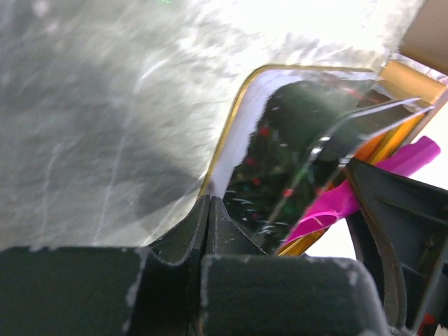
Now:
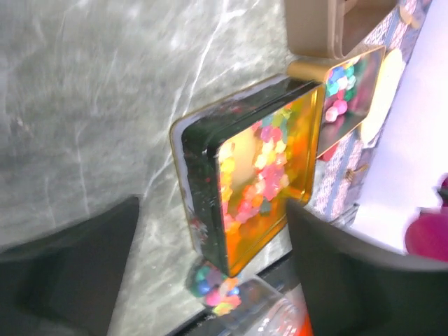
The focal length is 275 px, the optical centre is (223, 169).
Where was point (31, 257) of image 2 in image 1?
on the gripper
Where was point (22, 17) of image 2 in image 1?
out of view
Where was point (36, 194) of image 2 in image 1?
[27, 174]
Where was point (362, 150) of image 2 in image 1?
hidden
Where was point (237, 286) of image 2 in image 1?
hidden
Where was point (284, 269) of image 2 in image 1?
hidden
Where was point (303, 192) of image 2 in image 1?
hidden
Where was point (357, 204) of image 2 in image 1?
hidden
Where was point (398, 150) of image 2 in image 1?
hidden
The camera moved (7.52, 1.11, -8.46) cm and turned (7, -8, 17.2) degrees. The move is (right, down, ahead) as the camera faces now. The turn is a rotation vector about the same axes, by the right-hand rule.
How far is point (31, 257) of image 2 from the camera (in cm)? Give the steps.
In image 1: it moves with the camera, so can't triangulate
Estimated depth: about 6.7 cm
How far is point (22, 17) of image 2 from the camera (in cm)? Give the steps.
In image 1: out of view, so can't triangulate
Estimated depth: about 13.7 cm
